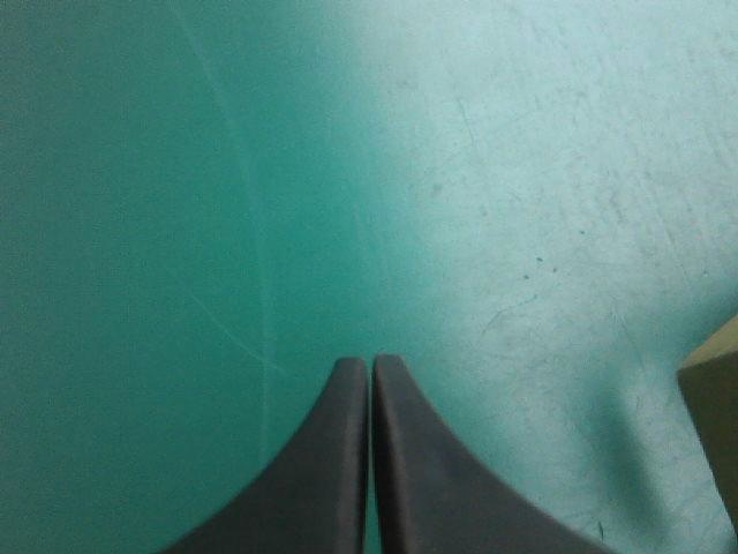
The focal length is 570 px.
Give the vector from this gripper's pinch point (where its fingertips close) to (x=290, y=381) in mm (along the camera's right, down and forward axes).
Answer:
(-47, 50, 231)

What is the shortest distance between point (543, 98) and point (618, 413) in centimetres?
19.8

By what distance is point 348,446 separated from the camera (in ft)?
0.272

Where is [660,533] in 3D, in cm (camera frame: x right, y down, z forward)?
(15.2, 14.6, 29.5)

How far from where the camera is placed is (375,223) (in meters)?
0.369

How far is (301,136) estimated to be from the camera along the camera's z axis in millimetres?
396

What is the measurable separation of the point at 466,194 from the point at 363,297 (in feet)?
0.303

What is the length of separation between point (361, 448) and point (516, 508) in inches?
1.18

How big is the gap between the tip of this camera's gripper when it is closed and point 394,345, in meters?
0.228

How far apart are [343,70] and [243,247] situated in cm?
14.4

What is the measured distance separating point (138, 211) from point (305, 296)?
13.8 cm

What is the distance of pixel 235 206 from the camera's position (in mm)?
390

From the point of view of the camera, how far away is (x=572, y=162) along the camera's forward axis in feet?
1.171

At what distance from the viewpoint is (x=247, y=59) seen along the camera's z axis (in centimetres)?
42.3

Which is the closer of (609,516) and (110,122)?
(609,516)

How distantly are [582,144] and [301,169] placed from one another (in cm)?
18.2

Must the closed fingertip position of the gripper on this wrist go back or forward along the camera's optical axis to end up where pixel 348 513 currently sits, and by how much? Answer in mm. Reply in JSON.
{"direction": "back", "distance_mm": 53}

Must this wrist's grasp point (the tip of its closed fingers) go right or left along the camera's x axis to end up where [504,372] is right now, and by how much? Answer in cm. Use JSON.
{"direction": "right", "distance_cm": 7.9}

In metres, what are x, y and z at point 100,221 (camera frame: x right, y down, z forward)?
(-0.186, -0.019, 0.406)

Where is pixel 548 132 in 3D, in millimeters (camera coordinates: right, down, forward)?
(117, -74, 365)

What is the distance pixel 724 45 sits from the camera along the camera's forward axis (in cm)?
36.1

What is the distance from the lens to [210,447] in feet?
1.144

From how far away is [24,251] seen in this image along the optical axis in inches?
16.13
